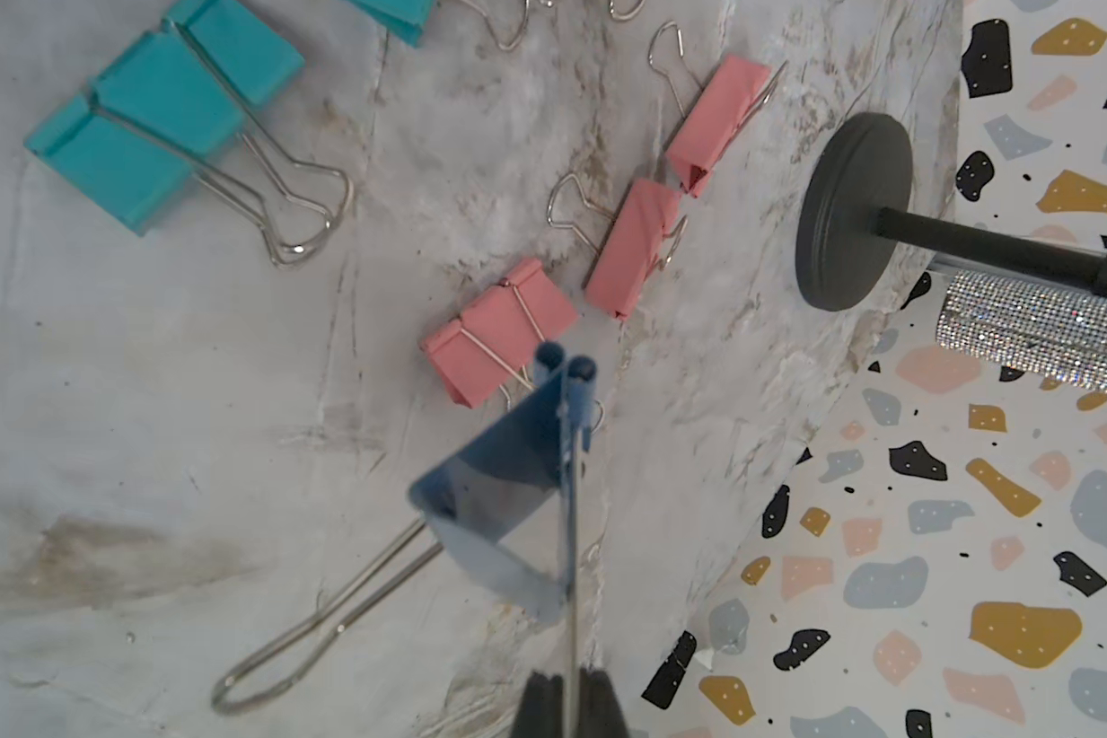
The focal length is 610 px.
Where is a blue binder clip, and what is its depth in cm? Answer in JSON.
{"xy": [173, 100], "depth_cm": 12.8}
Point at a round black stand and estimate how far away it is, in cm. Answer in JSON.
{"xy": [862, 178], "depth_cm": 34.2}
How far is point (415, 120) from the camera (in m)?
0.18
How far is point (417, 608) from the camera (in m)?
0.24
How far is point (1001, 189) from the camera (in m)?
0.52
